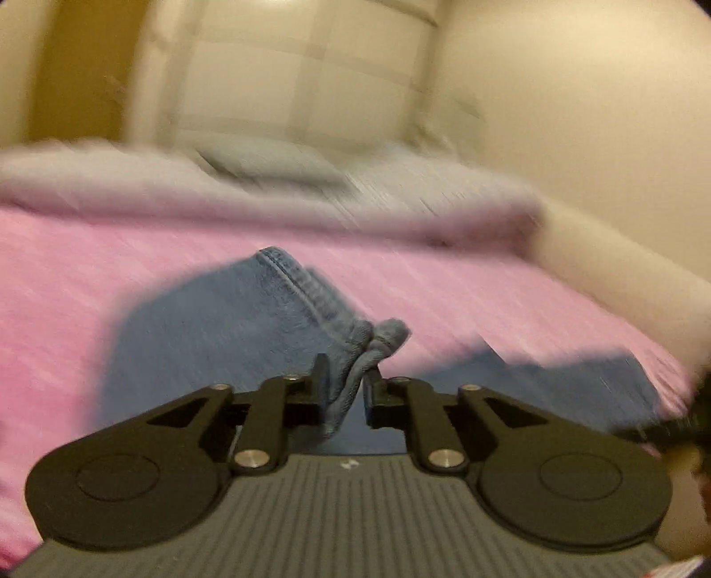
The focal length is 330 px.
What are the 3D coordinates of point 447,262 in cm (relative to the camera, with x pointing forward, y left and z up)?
(90.8, -25.6, 6.9)

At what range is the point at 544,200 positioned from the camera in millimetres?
1204

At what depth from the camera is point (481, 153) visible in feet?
5.106

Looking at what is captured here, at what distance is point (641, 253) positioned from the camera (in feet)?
2.757

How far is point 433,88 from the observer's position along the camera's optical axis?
71.45 inches

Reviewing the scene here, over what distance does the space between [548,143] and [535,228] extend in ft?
1.530

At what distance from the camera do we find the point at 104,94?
114.4cm

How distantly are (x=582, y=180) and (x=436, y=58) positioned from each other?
1.335 meters

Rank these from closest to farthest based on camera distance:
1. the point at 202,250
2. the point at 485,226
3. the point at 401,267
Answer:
the point at 202,250, the point at 401,267, the point at 485,226

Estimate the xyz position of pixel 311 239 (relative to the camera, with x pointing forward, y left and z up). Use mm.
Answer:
(813, 109, 119)

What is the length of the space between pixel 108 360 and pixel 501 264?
3.584 feet

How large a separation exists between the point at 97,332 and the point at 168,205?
44.8cm

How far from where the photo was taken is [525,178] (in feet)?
4.426

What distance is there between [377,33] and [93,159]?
1863mm

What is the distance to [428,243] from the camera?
1007 mm

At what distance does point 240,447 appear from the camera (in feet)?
0.211

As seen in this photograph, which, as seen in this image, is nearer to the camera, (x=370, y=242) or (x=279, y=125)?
(x=370, y=242)

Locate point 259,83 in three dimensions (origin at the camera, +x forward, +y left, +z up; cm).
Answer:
(162.5, 55.6, 118.3)

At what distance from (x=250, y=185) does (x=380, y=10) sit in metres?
1.814

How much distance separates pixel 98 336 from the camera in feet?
1.025

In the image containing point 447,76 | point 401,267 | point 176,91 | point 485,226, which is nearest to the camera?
point 401,267

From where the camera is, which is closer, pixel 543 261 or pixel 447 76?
pixel 543 261

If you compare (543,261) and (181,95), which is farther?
(181,95)
